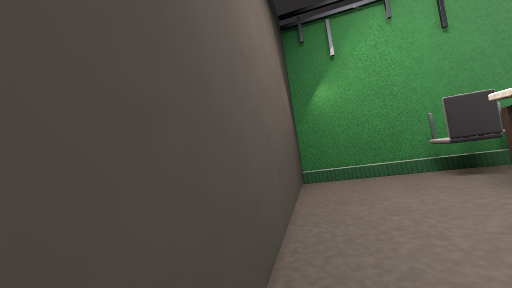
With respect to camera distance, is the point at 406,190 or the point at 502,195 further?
the point at 406,190

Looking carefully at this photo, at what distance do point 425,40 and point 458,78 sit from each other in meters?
0.659

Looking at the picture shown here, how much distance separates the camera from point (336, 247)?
1.169 m

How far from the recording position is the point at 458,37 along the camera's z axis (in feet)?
9.064

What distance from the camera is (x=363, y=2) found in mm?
2994

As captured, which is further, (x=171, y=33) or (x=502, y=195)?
(x=502, y=195)

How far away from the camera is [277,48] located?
8.982 feet

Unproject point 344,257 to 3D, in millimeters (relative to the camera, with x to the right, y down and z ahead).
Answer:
(445, 570, 1058)

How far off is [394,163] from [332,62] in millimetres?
1705

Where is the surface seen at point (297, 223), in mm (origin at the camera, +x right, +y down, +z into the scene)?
(319, 612, 1620)

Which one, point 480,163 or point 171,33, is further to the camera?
point 480,163

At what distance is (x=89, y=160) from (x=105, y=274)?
0.512 ft

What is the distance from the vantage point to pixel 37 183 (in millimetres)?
232

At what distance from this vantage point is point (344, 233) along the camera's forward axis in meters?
1.329

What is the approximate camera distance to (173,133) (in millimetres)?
467

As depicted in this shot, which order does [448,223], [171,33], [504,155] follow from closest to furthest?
1. [171,33]
2. [448,223]
3. [504,155]

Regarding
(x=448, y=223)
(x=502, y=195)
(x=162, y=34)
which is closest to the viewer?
(x=162, y=34)

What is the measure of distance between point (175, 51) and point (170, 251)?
1.487 ft

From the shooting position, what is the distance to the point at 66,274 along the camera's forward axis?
244 millimetres

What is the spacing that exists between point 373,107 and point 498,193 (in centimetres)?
168.4

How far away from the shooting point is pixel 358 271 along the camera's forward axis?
931 mm

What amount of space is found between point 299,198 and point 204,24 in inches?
81.70

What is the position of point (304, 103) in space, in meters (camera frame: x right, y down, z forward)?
(0.762, -0.636, 3.309)
